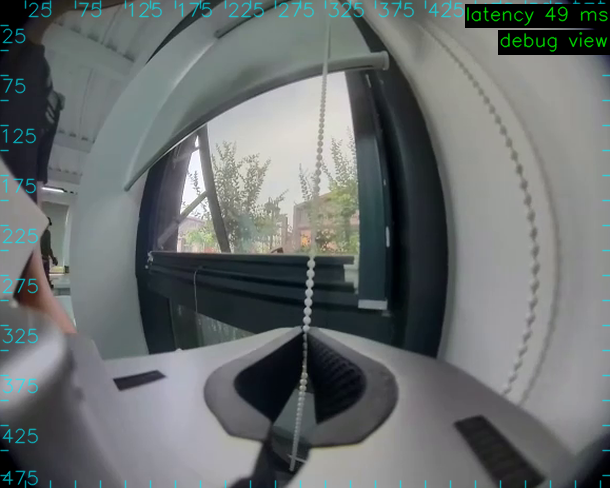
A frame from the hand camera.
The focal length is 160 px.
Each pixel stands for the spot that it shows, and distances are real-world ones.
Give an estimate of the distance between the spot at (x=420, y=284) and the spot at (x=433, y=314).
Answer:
3.0 centimetres
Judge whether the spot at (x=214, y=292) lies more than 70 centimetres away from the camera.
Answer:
No
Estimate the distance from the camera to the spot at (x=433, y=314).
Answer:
10.6 centimetres
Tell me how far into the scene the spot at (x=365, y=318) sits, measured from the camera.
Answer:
17.9 centimetres
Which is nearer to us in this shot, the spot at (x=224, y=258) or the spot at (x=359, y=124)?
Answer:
The spot at (x=359, y=124)
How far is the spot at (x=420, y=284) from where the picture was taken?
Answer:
11.4 centimetres
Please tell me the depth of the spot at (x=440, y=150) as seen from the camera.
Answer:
10.4 centimetres
